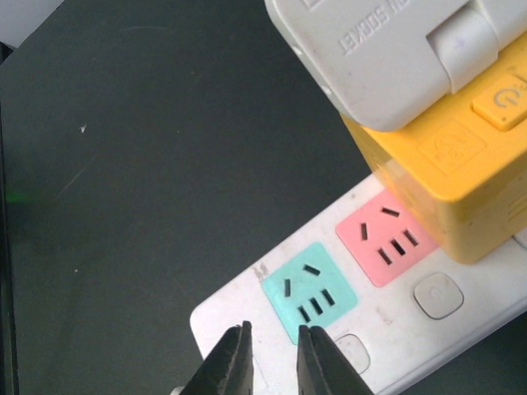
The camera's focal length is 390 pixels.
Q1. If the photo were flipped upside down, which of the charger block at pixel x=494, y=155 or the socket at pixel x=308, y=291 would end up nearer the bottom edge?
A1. the charger block

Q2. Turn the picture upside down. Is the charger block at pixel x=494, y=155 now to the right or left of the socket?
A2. left

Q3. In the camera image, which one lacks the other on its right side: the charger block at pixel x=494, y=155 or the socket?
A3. the charger block

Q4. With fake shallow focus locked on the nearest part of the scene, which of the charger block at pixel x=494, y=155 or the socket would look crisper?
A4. the charger block

